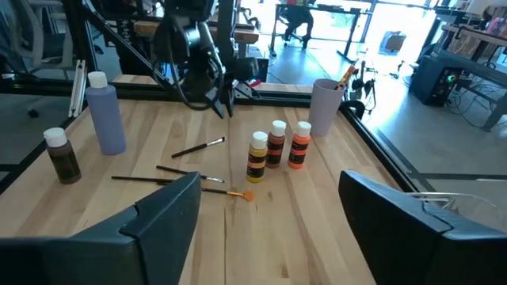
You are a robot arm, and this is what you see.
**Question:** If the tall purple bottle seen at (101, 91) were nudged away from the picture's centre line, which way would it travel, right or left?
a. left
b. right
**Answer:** a.

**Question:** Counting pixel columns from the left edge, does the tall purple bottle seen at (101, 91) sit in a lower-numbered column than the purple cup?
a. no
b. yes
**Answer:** b.

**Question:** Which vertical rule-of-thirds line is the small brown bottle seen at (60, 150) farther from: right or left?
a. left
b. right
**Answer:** b.

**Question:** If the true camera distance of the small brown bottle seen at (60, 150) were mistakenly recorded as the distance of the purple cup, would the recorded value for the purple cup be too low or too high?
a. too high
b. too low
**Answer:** b.

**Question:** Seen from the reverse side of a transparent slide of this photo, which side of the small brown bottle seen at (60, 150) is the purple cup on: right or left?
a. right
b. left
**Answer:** b.

